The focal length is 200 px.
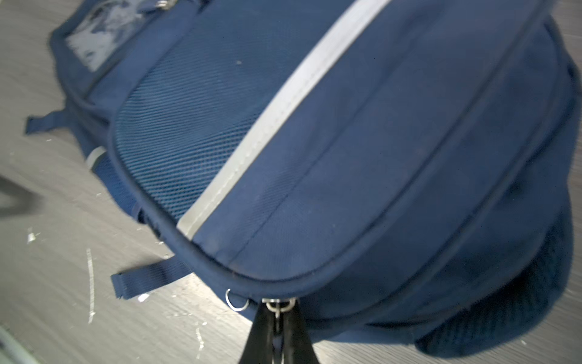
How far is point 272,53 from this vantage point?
0.094 meters

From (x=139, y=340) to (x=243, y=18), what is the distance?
0.974ft

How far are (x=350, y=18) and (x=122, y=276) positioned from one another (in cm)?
29.6

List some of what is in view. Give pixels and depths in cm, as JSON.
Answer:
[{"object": "student bag", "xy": [346, 158], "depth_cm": 7.4}]

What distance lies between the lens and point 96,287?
0.792 feet

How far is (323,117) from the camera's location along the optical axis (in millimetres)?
79

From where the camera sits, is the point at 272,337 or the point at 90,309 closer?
the point at 272,337

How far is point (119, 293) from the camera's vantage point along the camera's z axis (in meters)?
0.228

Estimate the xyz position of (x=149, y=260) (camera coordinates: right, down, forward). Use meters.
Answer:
(-0.148, 0.083, 0.233)

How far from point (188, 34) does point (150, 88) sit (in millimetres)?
42

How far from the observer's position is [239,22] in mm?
109

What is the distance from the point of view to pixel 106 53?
0.189 meters

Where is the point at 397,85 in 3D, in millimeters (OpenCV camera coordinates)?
(45, -35, 78)

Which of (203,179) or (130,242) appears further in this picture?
(130,242)

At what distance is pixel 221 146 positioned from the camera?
0.287ft

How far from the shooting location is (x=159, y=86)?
0.107 metres

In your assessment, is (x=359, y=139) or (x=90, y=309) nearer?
(x=359, y=139)

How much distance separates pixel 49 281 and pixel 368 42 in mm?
407
